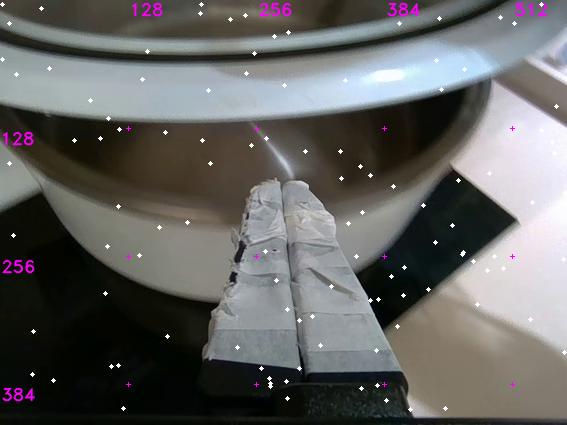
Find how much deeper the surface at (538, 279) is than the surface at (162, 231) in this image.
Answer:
Just about 11.5 centimetres.
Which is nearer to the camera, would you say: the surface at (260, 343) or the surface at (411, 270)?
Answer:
The surface at (260, 343).
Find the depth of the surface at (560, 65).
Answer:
That's 41.7 centimetres.
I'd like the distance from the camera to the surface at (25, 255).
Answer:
Looks like 25.5 centimetres.
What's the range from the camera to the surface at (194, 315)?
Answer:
It's 24.9 centimetres away.
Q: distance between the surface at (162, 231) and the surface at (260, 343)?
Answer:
Somewhere around 11.8 centimetres.
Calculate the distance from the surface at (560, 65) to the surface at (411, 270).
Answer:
Estimated: 29.9 centimetres.
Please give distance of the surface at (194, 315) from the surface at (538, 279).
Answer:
About 25.0 centimetres, straight-line.
